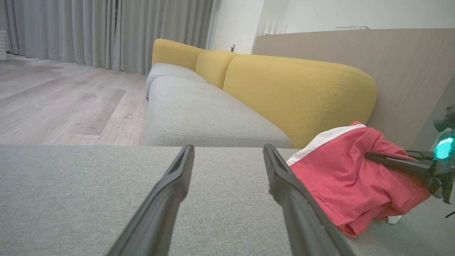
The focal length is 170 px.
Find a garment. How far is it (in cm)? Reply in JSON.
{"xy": [360, 191], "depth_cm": 24.7}
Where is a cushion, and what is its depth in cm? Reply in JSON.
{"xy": [198, 116], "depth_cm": 62.9}
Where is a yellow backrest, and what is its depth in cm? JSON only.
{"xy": [313, 95], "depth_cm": 71.7}
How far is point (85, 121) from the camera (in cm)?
111.7
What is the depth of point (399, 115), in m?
0.697
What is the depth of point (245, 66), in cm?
128.2
